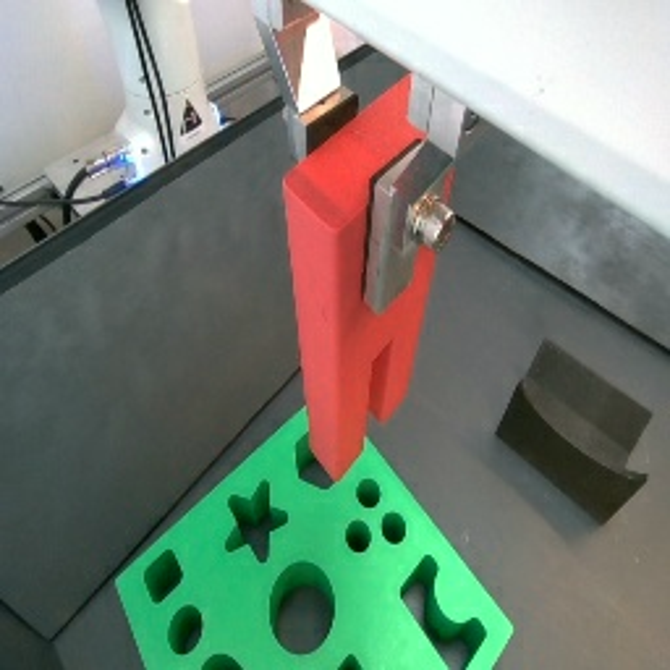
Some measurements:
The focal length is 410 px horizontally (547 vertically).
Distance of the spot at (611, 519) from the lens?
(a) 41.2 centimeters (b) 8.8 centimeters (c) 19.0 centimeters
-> a
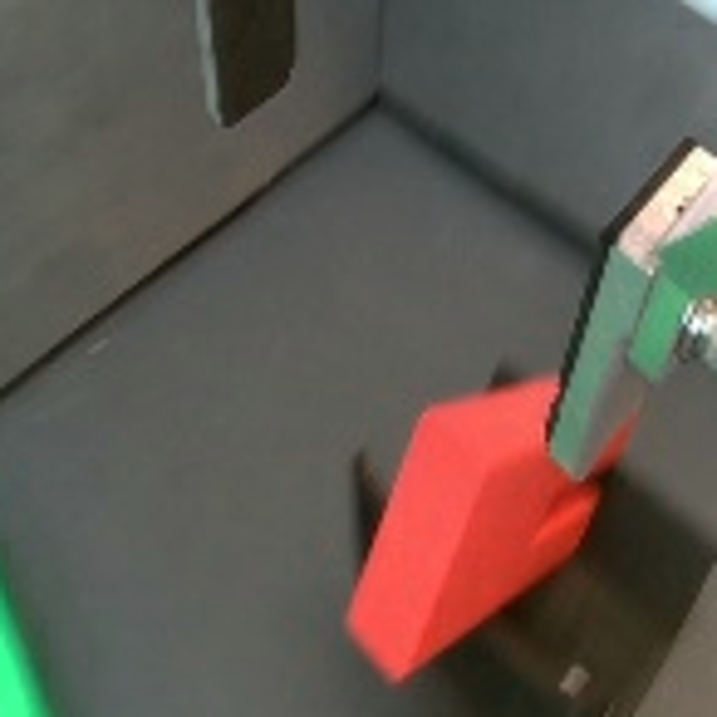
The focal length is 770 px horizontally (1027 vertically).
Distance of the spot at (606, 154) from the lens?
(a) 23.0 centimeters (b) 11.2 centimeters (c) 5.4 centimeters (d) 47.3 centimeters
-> d
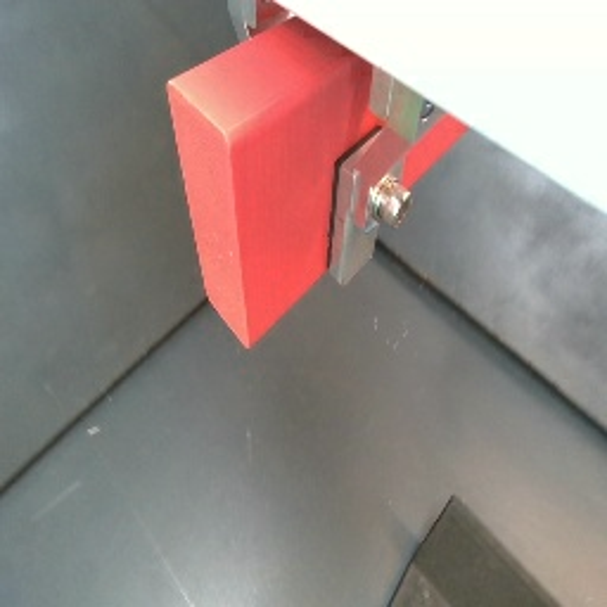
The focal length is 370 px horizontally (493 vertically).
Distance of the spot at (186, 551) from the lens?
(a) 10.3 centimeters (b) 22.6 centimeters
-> b
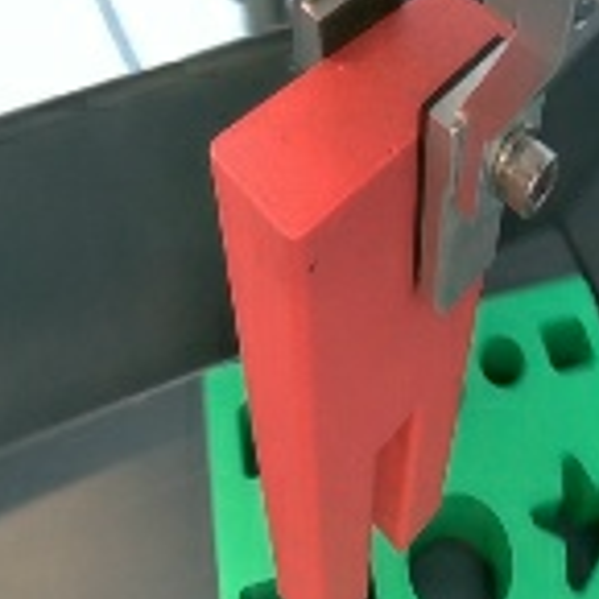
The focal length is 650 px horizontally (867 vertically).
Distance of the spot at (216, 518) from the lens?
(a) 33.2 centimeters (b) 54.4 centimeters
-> a
